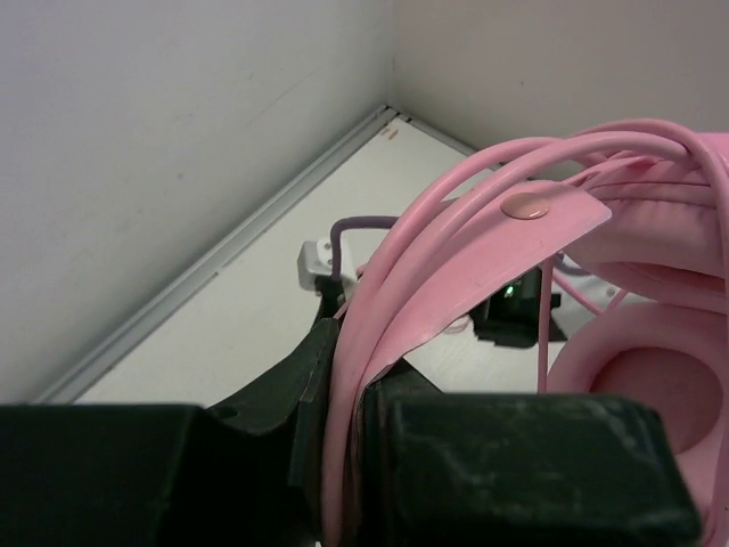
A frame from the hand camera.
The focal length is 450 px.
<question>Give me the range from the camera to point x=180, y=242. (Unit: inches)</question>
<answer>28.4 in.</answer>
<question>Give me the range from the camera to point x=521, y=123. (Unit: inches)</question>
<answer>31.3 in.</answer>
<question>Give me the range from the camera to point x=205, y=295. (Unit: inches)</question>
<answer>27.7 in.</answer>
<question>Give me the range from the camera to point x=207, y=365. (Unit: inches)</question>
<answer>25.5 in.</answer>
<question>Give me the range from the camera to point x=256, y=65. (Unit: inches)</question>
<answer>25.4 in.</answer>
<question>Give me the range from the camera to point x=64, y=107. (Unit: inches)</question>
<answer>18.6 in.</answer>
